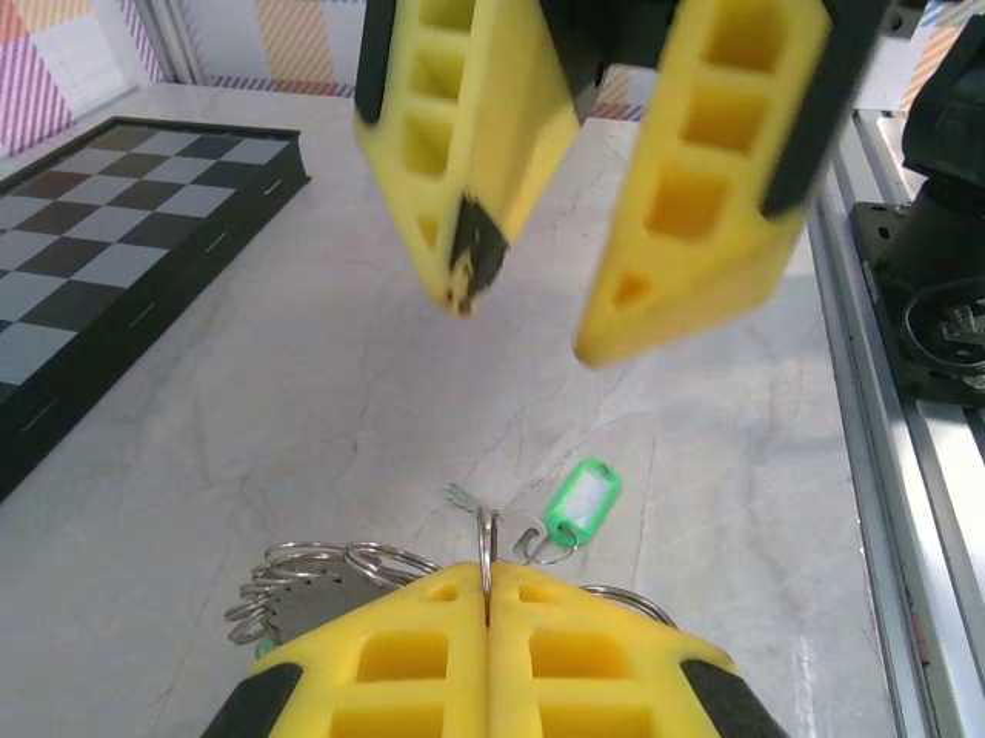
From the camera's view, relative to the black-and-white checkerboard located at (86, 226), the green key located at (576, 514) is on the right.
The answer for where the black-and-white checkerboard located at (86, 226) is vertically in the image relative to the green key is up.
